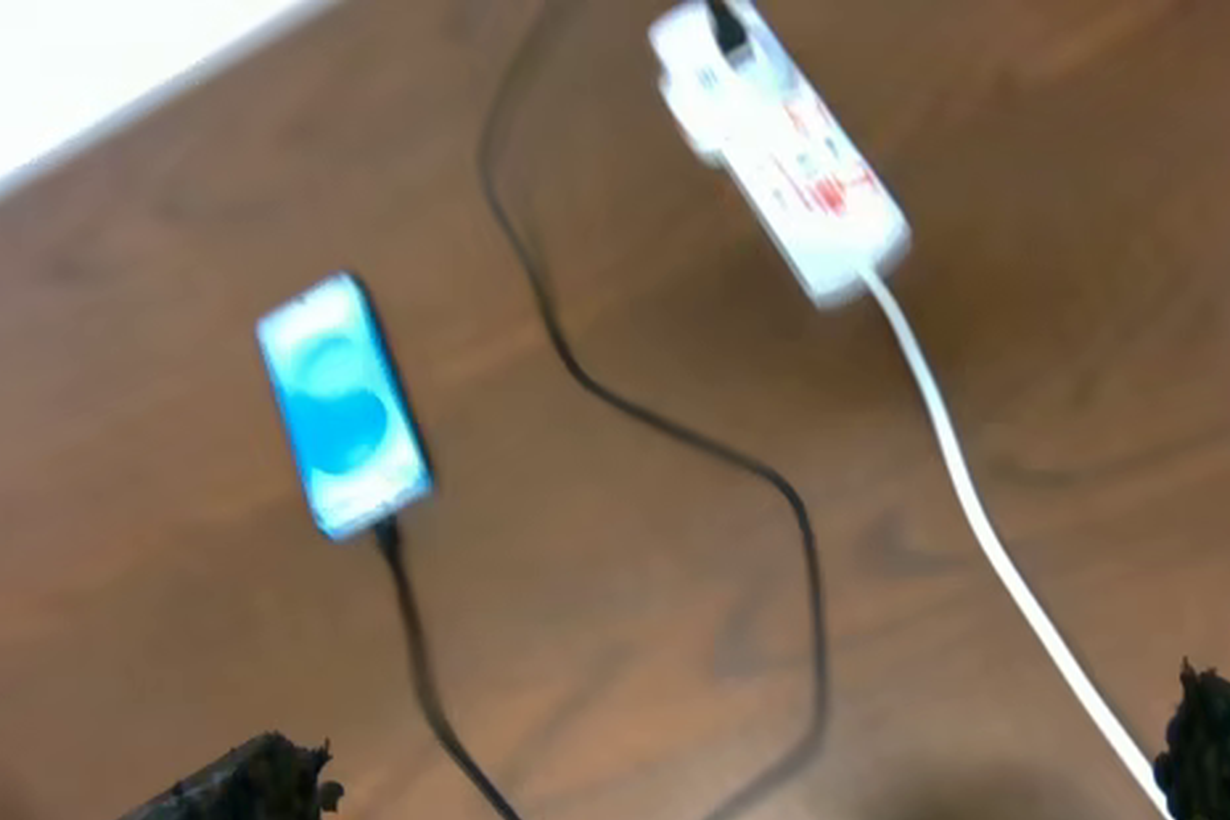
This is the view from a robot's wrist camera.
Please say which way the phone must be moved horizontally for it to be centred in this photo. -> right
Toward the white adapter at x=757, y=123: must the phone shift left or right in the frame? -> right
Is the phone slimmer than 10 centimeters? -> yes
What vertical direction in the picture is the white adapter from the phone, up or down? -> up
